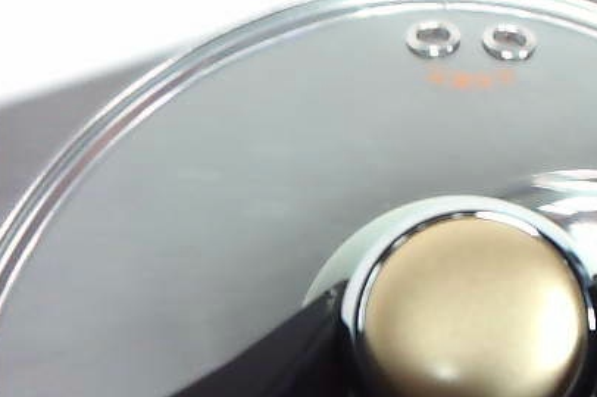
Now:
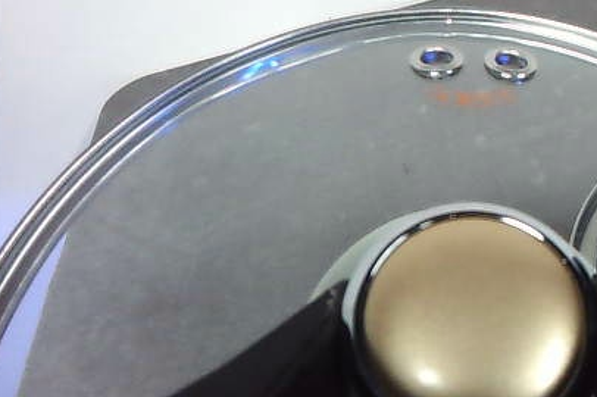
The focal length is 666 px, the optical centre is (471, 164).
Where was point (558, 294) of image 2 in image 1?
moved
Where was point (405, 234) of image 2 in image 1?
moved
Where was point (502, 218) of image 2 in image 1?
moved
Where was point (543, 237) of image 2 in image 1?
moved
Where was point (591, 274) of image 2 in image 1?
on the gripper
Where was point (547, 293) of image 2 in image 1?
moved
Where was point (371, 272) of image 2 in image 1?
moved
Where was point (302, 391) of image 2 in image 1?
on the gripper
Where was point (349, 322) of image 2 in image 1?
on the gripper
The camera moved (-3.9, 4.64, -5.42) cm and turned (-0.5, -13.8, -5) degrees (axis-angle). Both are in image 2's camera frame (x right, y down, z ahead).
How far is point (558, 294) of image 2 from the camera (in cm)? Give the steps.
In image 1: it moved, so can't triangulate
Depth ≈ 10.8 cm
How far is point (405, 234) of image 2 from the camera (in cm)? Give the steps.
In image 1: it moved, so can't triangulate
Depth ≈ 11.3 cm
